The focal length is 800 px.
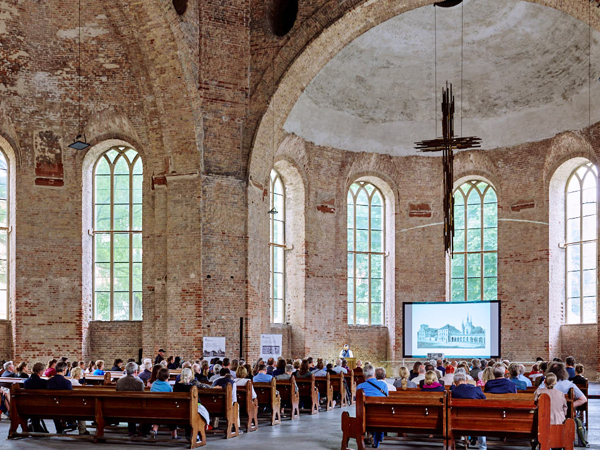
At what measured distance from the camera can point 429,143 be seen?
809 inches

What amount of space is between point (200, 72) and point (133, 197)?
630cm

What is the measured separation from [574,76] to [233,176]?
1344cm

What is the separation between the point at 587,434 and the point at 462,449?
113 inches

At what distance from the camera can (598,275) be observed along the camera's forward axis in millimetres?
27255

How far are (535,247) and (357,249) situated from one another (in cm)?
699

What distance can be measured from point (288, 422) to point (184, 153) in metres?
9.53

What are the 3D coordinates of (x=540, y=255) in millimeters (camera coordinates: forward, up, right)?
(29201, -1137, 8881)

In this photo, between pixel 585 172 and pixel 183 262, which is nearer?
pixel 183 262

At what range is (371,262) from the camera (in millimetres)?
32269

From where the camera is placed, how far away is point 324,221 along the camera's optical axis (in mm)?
30613

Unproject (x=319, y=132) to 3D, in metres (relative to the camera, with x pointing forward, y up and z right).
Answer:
(30.40, 3.54, 0.74)

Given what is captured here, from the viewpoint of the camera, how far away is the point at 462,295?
31.9m

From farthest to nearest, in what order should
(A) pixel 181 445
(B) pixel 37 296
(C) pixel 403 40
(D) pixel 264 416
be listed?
(C) pixel 403 40
(B) pixel 37 296
(D) pixel 264 416
(A) pixel 181 445

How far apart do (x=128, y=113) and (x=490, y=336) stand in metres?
14.1

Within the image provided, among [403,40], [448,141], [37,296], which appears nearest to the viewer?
[448,141]

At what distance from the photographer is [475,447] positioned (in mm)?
10976

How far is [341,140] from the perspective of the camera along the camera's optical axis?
31.0 metres

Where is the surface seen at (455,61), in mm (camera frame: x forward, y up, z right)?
(29779, 6146, 5848)

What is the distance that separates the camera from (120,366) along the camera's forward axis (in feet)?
67.0

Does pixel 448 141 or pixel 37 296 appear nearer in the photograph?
pixel 448 141

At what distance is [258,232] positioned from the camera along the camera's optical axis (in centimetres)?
2262
